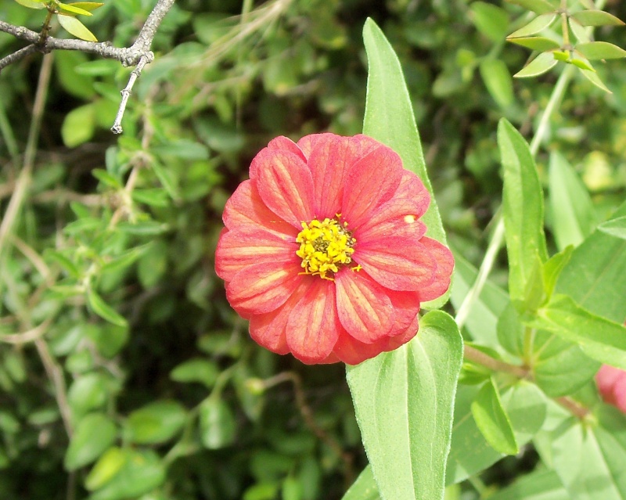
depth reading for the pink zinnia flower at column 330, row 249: 0.206 m.
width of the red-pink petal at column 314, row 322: 0.011 m.
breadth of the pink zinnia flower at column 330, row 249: 0.049 m.
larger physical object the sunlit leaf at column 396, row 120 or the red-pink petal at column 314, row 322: The sunlit leaf.
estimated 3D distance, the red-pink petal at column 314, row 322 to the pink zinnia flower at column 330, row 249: 0.018 m.
